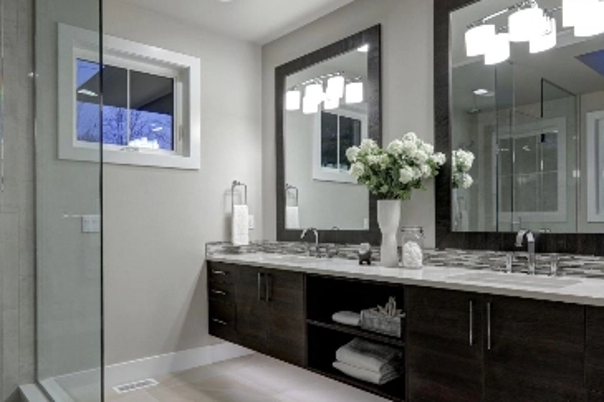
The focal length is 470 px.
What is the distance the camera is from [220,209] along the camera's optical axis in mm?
3780

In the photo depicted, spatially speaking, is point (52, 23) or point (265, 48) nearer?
point (52, 23)

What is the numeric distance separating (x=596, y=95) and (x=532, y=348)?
4.07 feet

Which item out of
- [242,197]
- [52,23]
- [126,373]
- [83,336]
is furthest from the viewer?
[242,197]

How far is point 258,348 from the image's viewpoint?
307 cm

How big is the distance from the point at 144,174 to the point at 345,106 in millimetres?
1505

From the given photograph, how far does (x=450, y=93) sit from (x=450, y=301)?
4.29 ft

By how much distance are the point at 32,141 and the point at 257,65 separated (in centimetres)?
196

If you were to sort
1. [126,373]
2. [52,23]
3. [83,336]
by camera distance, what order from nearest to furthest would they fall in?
[83,336], [52,23], [126,373]

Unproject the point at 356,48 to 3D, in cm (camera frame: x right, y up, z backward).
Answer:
(37, 103, -330)

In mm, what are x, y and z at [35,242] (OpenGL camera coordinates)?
(-1576, -248, -2736)

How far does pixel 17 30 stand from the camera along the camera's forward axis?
2.78 metres

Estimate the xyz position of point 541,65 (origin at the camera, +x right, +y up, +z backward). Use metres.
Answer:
(1.20, 0.68, -2.46)

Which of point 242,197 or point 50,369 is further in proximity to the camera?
point 242,197

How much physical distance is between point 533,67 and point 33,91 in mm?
2774

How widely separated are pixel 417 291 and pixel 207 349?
2093mm

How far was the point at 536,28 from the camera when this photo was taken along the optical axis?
247cm

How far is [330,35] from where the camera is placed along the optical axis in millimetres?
3509

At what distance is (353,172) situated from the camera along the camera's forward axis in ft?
9.40

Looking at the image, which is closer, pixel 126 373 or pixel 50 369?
pixel 50 369

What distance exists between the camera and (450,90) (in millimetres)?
2769

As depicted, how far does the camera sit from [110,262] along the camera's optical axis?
10.4 ft

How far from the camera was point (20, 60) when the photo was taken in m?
2.80
